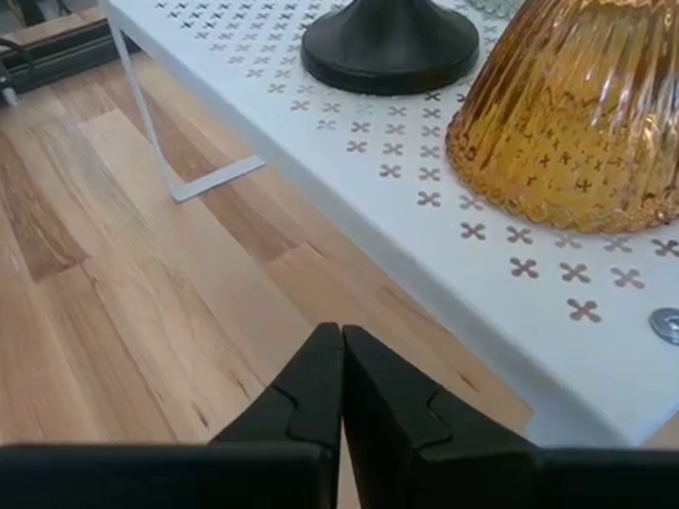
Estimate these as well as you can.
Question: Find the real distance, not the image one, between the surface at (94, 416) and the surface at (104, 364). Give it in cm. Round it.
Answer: Around 3 cm

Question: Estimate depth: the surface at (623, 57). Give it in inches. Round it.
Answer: Around 5 in

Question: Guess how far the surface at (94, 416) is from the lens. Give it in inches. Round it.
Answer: Around 10 in

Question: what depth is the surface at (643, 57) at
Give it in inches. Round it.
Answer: Around 5 in

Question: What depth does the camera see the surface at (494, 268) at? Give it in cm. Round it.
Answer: Around 12 cm

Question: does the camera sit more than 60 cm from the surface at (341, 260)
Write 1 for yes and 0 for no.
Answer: 0

